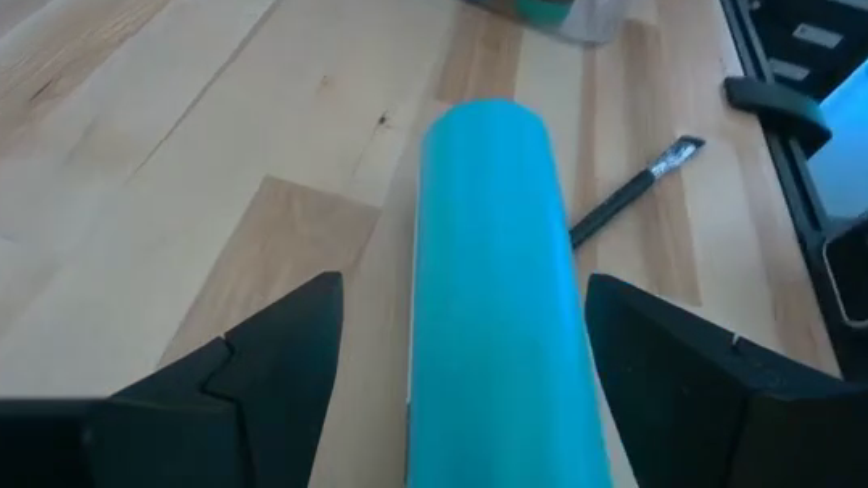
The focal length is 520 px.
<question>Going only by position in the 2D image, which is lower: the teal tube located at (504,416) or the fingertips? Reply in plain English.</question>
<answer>In the 2D image, the teal tube located at (504,416) appears lower than the fingertips.</answer>
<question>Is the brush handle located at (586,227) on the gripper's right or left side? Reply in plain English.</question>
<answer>Right!</answer>
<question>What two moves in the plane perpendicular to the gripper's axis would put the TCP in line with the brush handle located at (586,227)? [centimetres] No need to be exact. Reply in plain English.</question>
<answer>Move 6 centimetres right and 3 centimetres down.</answer>
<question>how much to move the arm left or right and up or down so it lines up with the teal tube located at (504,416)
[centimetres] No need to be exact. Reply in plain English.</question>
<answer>Jog 1 centimetre right and 3 centimetres down.</answer>
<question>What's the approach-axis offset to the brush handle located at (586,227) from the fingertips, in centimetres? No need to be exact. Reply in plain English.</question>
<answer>10 centimetres forward.</answer>
